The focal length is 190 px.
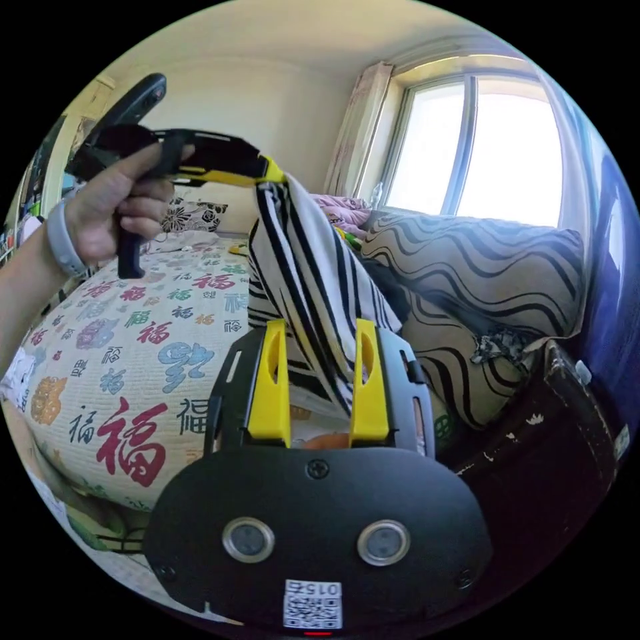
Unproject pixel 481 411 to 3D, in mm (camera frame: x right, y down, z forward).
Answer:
(529, 283, 445)

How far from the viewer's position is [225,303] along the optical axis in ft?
2.621

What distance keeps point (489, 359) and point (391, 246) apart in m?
0.717

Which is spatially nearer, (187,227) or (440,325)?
(440,325)

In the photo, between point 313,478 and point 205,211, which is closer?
point 313,478

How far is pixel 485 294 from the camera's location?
421 millimetres

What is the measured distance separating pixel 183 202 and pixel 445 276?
2.645 metres

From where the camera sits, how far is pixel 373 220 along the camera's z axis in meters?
1.322

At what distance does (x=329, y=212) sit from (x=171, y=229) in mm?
1770

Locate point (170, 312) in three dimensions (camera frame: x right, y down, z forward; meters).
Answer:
(-0.634, -0.055, 0.634)

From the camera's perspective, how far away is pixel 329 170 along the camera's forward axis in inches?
73.78

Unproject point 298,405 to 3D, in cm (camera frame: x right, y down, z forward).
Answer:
(-6.2, 21.1, 47.1)

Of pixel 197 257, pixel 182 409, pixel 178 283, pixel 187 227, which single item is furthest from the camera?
pixel 187 227

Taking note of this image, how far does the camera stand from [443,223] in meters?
0.622

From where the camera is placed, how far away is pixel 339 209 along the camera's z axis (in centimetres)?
127.0

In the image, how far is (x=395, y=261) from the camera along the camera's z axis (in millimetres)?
861

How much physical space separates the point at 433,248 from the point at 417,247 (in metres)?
0.099

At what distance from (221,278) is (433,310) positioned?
43.92 inches

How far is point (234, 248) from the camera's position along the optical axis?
1.502m

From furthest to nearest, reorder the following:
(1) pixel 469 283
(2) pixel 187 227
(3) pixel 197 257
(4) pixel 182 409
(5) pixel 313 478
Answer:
(2) pixel 187 227
(3) pixel 197 257
(1) pixel 469 283
(4) pixel 182 409
(5) pixel 313 478

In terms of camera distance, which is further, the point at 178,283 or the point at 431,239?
the point at 178,283

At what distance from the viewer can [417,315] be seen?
0.714 metres

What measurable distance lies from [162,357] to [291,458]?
635mm
